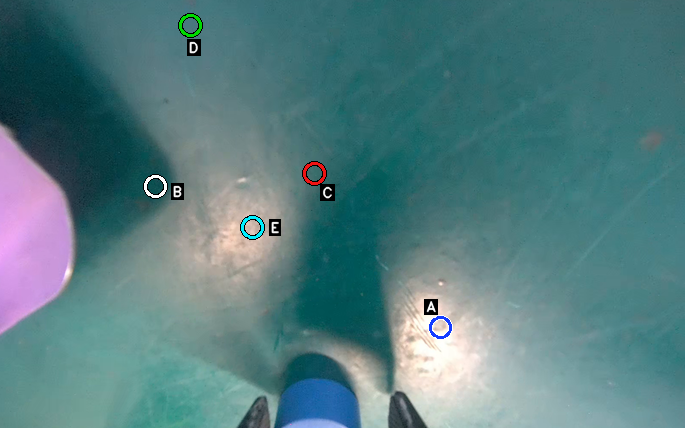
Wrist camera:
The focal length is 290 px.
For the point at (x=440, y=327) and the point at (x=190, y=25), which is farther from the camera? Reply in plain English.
The more distant is the point at (x=440, y=327).
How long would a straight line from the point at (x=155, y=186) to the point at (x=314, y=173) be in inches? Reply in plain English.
Around 1.6 inches, point to point.
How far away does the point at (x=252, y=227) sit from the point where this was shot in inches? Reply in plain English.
About 3.0 inches from the camera.
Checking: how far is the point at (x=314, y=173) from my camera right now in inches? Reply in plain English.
2.9 inches from the camera.
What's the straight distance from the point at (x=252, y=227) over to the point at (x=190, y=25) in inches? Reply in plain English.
roughly 1.7 inches
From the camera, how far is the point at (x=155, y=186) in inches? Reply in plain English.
I'd estimate 2.9 inches.
